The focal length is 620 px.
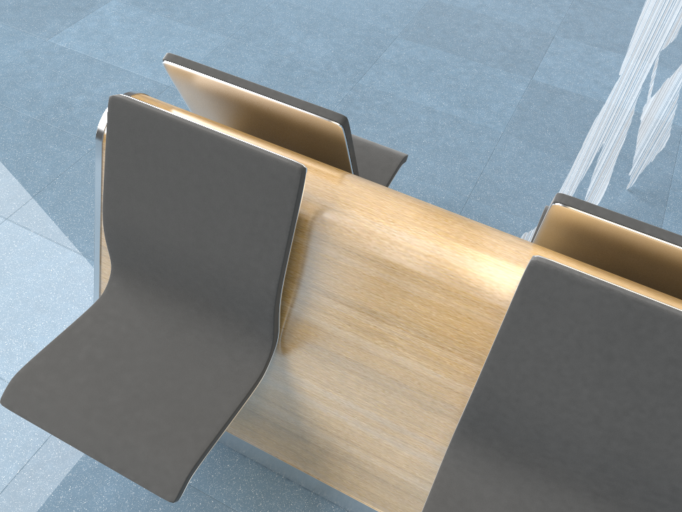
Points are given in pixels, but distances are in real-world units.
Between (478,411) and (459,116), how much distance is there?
1.86 metres

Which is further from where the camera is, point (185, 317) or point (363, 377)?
point (185, 317)

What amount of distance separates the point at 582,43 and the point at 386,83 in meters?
1.19

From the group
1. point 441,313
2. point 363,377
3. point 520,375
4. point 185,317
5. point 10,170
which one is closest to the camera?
point 520,375

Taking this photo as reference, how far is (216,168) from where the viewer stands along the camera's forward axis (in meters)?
1.33

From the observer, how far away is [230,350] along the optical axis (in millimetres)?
1551

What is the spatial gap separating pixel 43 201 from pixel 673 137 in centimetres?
274

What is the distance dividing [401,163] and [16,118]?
68.8 inches

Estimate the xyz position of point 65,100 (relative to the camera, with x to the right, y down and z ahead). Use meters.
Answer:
(-1.23, -0.70, 2.79)

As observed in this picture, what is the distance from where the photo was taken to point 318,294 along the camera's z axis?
4.73 ft

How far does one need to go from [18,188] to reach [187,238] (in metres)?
1.34

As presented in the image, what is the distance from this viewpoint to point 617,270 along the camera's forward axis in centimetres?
139

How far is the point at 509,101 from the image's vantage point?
9.78 ft

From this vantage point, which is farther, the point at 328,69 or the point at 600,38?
the point at 600,38

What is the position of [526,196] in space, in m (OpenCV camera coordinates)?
(0.76, -0.25, 2.56)

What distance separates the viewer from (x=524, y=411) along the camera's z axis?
4.13ft

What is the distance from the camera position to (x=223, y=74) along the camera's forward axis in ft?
4.77

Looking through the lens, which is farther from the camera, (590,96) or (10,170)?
(590,96)

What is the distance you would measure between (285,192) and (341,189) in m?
0.15

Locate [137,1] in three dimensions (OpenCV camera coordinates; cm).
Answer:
(-110, -138, 338)

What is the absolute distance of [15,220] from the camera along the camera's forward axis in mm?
2306

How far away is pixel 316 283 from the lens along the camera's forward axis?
4.70 ft

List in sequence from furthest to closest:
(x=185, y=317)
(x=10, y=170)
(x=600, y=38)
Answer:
(x=600, y=38) → (x=10, y=170) → (x=185, y=317)
